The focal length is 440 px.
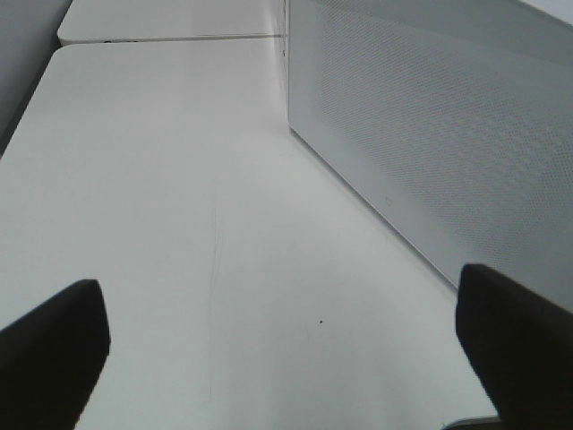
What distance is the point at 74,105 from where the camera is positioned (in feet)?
1.936

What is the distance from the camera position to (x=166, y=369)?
1.182 feet

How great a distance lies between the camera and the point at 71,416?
10.2cm

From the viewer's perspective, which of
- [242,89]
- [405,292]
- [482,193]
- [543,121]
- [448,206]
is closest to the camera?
[543,121]

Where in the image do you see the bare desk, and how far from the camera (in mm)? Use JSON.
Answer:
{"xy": [178, 179], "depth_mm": 500}

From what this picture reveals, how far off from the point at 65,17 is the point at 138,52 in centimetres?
18.0

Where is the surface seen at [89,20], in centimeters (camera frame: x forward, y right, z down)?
(73.7, -32.3, -29.0)

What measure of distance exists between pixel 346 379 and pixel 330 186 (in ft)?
0.681

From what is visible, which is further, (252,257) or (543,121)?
(252,257)

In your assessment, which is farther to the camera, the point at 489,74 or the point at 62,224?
the point at 62,224

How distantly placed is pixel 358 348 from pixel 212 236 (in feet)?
0.584

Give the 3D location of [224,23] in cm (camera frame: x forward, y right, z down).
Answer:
(73.0, -9.9, -28.2)

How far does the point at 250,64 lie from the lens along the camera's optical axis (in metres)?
0.650

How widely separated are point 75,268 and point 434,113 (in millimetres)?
350

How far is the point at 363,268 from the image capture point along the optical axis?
1.382 feet

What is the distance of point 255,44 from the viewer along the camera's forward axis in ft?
2.255

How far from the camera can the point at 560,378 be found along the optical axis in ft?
0.268

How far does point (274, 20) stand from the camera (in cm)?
73.8
